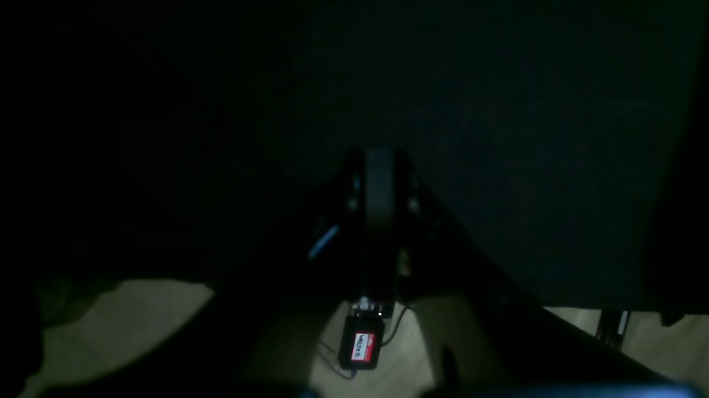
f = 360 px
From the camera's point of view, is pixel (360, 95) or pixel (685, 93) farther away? pixel (685, 93)
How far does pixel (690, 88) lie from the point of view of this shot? roughly 7.9 inches
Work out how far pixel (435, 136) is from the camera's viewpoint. roughly 6.6 inches
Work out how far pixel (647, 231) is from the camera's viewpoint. roughly 8.3 inches
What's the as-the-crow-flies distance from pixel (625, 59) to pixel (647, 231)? roughly 4.1 inches
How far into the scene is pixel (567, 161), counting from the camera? roughly 7.4 inches
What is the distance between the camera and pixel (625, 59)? roughly 7.4 inches
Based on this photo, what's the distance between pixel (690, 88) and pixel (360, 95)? roughly 8.1 inches
